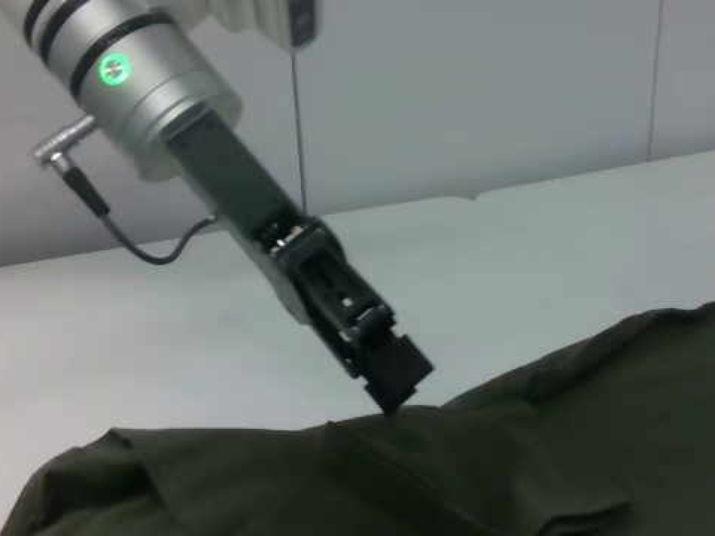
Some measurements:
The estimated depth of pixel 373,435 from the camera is 19in.
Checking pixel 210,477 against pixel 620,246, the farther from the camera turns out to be pixel 620,246.
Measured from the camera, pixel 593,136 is 37in away.
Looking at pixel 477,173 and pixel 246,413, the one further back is pixel 477,173.
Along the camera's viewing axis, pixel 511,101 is 35in out.
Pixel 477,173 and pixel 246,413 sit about 18in from each other.
